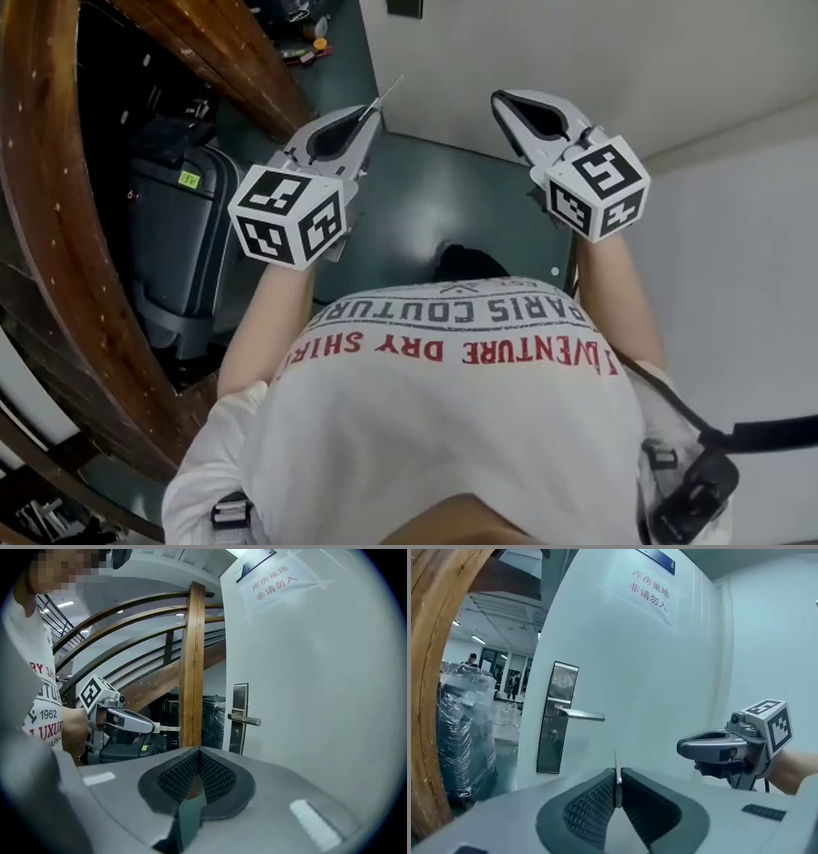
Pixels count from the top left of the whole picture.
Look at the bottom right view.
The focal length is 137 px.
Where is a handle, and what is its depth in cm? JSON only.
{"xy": [580, 713], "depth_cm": 34.4}
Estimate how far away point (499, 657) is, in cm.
322.9
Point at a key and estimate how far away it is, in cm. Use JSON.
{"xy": [617, 784], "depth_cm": 9.6}
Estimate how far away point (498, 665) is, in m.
3.253
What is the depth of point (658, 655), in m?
0.508
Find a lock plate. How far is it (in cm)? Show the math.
Position in the image: (551, 734)
Opposite edges: (543, 716), (568, 720)
Size in pixels = √((568 - 543)² + (720 - 716)²) = 25 px
Physical size ≈ 7.3 cm
Depth = focal length · physical size / size in pixels = 137 · 7.3 / 25 = 40.0 cm
